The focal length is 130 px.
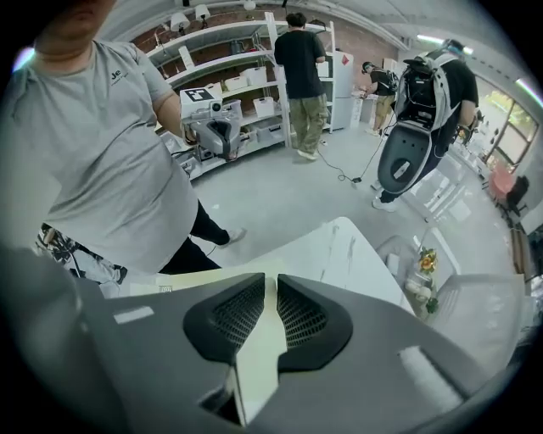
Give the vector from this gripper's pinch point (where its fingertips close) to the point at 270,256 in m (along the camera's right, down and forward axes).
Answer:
(0.003, 0.053, 0.193)

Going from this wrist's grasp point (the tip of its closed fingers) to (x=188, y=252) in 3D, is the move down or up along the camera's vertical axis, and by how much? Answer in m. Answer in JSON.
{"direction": "down", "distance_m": 0.123}

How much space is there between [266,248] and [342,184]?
3.635 feet

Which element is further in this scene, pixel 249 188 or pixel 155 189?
pixel 249 188

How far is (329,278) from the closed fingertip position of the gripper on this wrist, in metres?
0.214

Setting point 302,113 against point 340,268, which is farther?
point 302,113

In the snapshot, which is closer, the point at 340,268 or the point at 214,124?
the point at 214,124

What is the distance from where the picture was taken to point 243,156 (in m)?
2.010

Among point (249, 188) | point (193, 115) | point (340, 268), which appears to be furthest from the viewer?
point (249, 188)

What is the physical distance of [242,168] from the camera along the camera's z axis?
181.8 cm

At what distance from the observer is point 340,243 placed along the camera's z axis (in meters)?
0.284

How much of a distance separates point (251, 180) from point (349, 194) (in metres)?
1.186

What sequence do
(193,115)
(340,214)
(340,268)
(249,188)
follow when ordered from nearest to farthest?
(193,115), (340,268), (340,214), (249,188)

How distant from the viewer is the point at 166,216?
12.71 inches

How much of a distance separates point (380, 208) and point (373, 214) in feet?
0.441

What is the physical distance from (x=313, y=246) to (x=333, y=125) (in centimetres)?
271.1

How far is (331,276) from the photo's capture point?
0.248 meters

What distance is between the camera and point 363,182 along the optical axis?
1.324m

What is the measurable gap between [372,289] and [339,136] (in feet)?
8.550

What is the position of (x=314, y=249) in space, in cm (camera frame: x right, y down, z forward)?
(10.2, 8.8, 29.0)

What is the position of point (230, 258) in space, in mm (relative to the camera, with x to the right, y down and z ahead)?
(-369, 415, 1077)

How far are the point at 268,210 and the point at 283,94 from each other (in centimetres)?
160.5

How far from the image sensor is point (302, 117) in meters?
1.289

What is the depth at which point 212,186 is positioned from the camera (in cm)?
168.8

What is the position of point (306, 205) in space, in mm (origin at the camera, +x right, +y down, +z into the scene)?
(356, -72, 1272)

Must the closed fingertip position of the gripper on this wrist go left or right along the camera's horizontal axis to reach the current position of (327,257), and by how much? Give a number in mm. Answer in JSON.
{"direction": "right", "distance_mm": 135}

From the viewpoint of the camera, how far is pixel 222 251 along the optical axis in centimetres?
112.8
